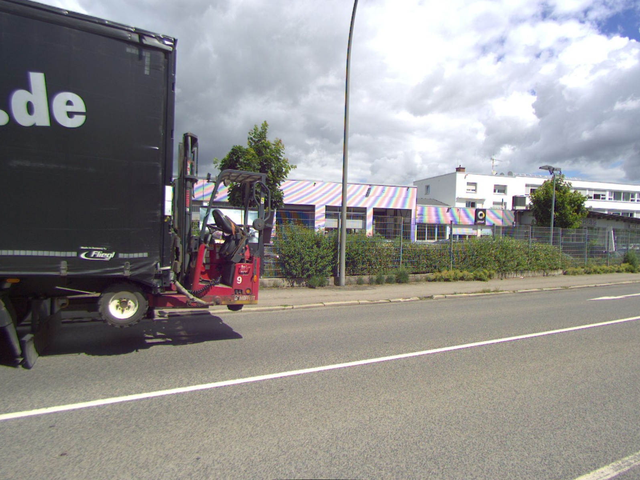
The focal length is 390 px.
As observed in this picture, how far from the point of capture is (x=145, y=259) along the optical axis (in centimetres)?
489

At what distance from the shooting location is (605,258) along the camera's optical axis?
21887 millimetres

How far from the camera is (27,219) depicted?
14.3ft

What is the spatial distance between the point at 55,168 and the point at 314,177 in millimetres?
33350

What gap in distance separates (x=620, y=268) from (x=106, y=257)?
25.7 m

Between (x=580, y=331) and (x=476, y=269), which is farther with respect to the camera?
(x=476, y=269)

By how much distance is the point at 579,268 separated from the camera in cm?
1949

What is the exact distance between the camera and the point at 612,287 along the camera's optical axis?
45.9 ft

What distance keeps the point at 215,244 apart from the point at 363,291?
563cm

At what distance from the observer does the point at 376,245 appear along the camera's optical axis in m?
13.0

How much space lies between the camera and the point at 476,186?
56.7m

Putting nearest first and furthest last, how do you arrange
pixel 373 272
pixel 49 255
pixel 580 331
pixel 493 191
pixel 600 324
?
pixel 49 255 < pixel 580 331 < pixel 600 324 < pixel 373 272 < pixel 493 191

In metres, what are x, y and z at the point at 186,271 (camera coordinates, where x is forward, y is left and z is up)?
(5.68, 1.93, -0.44)

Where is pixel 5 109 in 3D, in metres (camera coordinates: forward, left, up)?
(4.24, 3.38, 1.34)

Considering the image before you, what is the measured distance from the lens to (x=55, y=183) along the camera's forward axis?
4488 mm

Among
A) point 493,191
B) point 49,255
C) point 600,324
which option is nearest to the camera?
point 49,255

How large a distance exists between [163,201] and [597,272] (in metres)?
20.8

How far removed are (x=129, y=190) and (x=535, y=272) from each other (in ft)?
57.4

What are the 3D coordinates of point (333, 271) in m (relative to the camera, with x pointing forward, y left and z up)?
(12.24, -0.43, -0.94)

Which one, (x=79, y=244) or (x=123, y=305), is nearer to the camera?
(x=79, y=244)

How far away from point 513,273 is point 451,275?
13.0 ft

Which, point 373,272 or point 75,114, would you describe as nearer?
point 75,114

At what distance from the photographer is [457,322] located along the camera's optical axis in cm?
741
